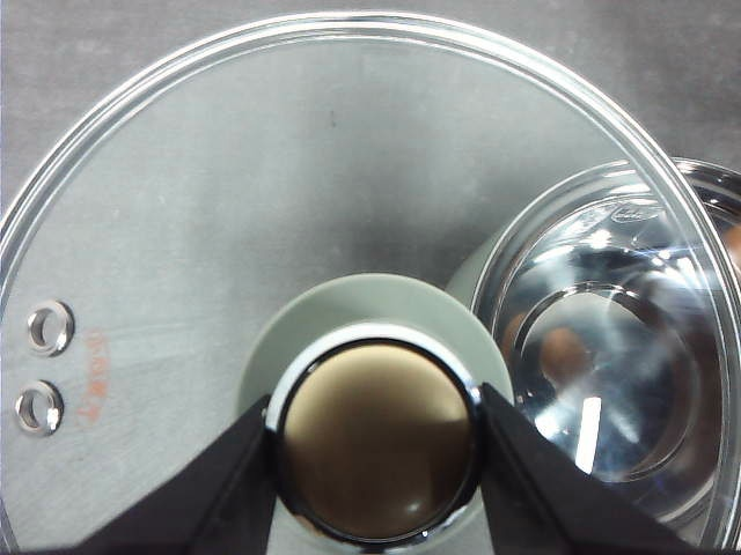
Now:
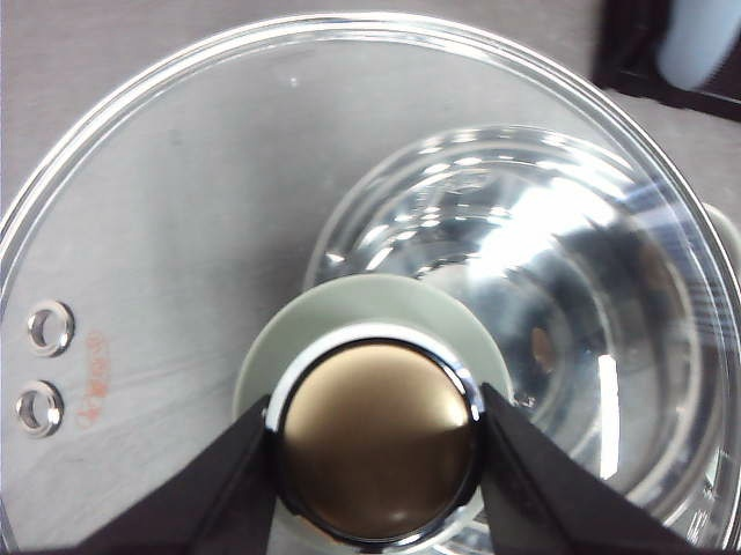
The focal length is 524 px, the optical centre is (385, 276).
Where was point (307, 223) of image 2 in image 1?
[447, 222]
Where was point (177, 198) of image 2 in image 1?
[329, 176]
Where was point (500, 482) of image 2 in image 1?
on the gripper
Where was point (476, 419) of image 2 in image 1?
on the gripper
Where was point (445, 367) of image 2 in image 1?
moved
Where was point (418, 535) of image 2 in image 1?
moved
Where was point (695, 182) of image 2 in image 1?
out of view
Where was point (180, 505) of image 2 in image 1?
on the gripper
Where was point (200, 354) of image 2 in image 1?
hidden
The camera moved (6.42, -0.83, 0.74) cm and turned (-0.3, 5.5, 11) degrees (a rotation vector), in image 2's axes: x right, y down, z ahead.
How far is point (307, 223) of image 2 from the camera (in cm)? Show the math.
In image 1: (447, 222)
Lens distortion: small
Without the rotation = (447, 222) rotated by (0.3, -5.5, -11) degrees = (385, 214)
Shift in x = 385 − 307 = 78 px
Pixels from centre = 385 − 385 = 0 px
Depth = (focal length × move right − pixels from centre × move ahead) / shift = (524 × 6.42 − 0 × 0.74) / 78 = (3364.08 − 0) / 78 = 3364.08 / 78 = 43.1 cm
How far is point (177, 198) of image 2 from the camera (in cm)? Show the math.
In image 1: (329, 176)
Lens distortion: small
Without the rotation = (329, 176) rotated by (0.3, -5.5, -11) degrees = (259, 189)
Shift in x = 259 − 177 = 82 px
Pixels from centre = 259 − 385 = -126 px
Depth = (focal length × move right − pixels from centre × move ahead) / shift = (524 × 6.42 − (-126) × 0.74) / 82 = (3364.08 − (-93.24)) / 82 = 3457.32 / 82 = 42.2 cm
